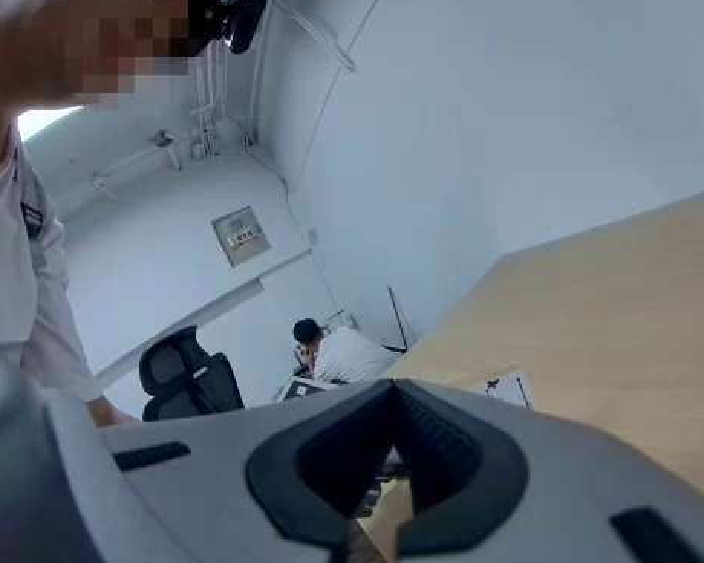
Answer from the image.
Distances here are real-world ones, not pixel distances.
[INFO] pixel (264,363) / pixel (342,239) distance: 1.51 m
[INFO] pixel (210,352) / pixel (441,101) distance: 2.69 m
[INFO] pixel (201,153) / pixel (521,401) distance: 3.07 m
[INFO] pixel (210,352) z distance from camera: 2.17 m
